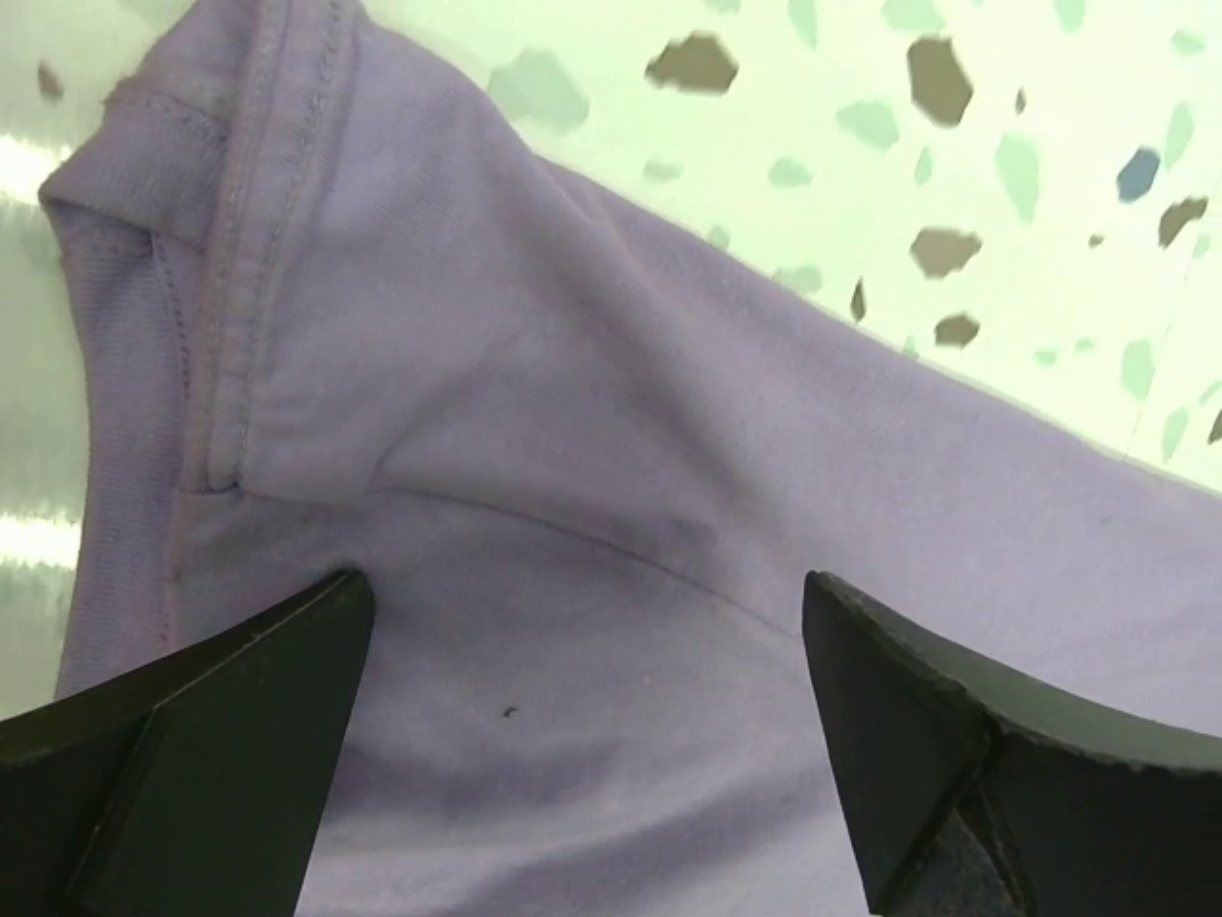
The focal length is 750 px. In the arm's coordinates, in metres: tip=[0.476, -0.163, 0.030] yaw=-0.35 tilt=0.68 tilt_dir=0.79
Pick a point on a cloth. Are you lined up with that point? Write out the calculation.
Cloth: at (388, 348)
Going straight down, the gripper lands at: (564, 563)
Offset right in the picture ≈ -0.033 m
Offset up in the picture ≈ 0.047 m
Picture right, in the arm's axes = (cos(yaw), sin(yaw)) = (cos(-0.35), sin(-0.35)) = (0.939, -0.343)
Picture up, in the arm's axes = (-sin(yaw), cos(yaw)) = (0.343, 0.939)
Move = offset right × picture right + offset up × picture up = -0.033 × (0.939, -0.343) + 0.047 × (0.343, 0.939) = (-0.015, 0.055) m
Target = tip + move = (0.476, -0.163) + (-0.015, 0.055) = (0.461, -0.108) m
Length of the move = √((-0.015)² + 0.055²) = 0.057 m
Lined up (within 0.02 m)? 0.057 ≥ 0.02, so no
